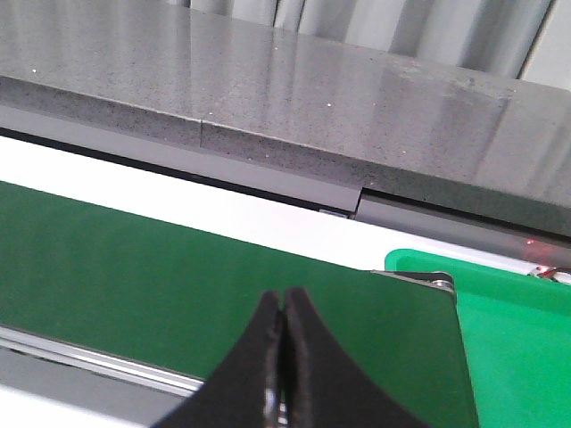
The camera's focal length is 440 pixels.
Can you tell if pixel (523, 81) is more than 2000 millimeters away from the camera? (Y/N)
N.
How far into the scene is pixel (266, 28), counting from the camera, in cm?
105.7 centimeters.
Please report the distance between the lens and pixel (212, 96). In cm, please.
63.8 centimeters.
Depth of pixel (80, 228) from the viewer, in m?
0.394 meters.
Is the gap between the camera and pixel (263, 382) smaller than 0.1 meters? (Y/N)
Y.
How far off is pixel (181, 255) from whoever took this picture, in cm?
38.6 centimeters.
